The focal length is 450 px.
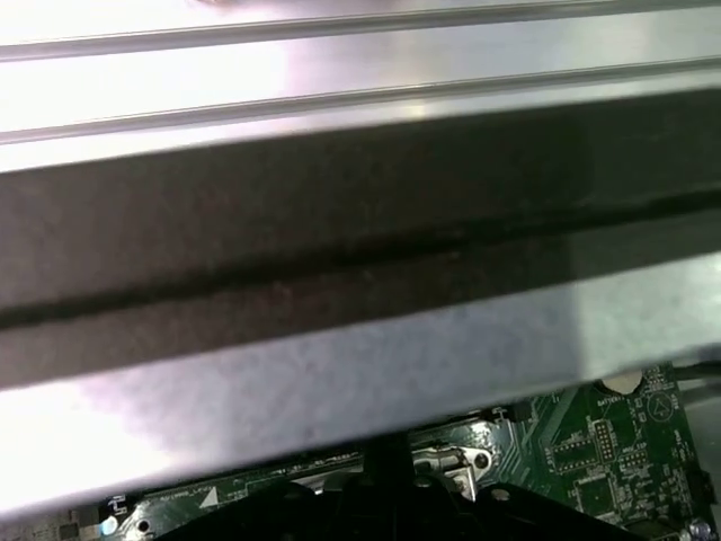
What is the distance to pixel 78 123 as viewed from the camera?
0.620 ft

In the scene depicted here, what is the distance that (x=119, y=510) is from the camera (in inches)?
5.93

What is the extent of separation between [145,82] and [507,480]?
230 millimetres

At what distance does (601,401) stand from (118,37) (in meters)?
0.267

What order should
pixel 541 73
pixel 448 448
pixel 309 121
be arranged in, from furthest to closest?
1. pixel 541 73
2. pixel 309 121
3. pixel 448 448

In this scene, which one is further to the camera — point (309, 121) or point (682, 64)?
point (682, 64)

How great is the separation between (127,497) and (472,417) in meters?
0.131

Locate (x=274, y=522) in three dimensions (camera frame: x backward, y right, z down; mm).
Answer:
(-71, -14, 40)

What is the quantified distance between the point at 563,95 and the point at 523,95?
0.074 ft

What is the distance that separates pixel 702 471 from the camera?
18.8 cm

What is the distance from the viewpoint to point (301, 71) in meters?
0.211

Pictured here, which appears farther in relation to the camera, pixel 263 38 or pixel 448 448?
pixel 263 38

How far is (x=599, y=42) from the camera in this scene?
9.23 inches

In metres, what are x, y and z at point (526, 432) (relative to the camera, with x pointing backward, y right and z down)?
(-0.182, 0.069, 0.064)

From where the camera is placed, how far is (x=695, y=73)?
9.36 inches

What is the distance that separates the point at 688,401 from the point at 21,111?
33.0 centimetres

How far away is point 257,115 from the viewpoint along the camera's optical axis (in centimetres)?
20.4

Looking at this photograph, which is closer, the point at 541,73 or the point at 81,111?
the point at 81,111

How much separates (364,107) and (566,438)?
0.172 metres

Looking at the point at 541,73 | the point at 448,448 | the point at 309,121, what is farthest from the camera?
the point at 541,73

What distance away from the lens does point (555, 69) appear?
22.9cm

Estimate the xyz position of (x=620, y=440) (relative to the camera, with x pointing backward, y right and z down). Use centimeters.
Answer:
(-18.8, 11.1, 6.9)

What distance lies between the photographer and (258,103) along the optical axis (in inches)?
8.07
